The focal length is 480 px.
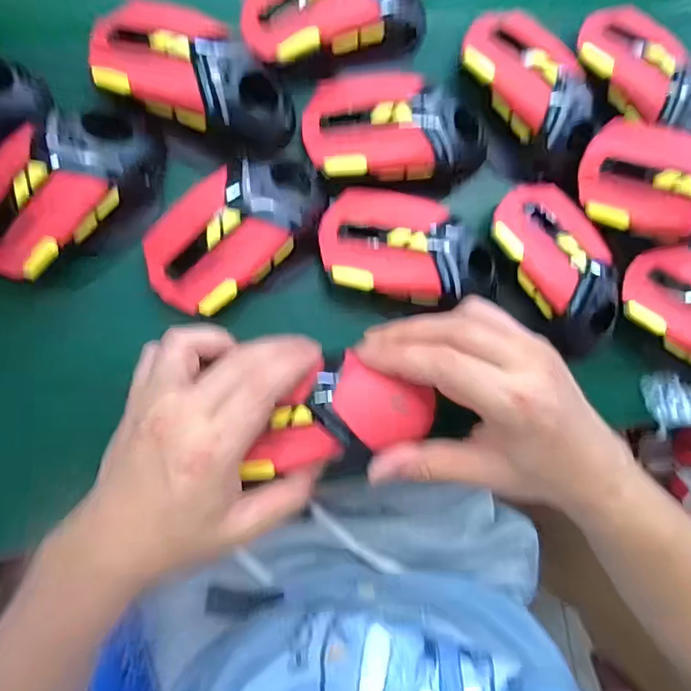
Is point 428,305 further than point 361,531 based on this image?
No

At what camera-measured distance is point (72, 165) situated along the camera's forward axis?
25.4cm

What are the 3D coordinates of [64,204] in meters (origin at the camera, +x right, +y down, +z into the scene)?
(-0.152, -0.076, 0.258)

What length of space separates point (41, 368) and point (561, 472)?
40.9cm

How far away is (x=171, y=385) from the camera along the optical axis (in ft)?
0.855

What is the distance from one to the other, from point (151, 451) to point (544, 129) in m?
0.301

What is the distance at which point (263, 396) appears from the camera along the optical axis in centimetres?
25.3

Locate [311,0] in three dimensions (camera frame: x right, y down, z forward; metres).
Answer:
(-0.020, -0.202, 0.280)

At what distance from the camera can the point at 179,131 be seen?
297mm

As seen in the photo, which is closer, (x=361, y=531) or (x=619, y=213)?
(x=619, y=213)

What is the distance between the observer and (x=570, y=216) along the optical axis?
30.7cm

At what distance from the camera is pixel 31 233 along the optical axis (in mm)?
258

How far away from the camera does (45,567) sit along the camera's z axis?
251mm

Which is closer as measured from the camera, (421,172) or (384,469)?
(384,469)

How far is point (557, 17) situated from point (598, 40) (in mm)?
71

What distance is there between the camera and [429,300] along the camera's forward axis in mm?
295

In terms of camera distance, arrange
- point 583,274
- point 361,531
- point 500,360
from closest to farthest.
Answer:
1. point 500,360
2. point 583,274
3. point 361,531

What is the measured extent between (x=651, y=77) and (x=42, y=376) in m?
0.515

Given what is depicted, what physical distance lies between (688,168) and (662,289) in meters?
0.075

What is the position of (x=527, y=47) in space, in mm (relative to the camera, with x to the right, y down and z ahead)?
(116, -190, 304)

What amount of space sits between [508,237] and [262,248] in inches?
6.08

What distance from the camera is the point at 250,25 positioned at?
288 mm

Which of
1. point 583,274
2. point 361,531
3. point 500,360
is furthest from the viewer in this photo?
point 361,531
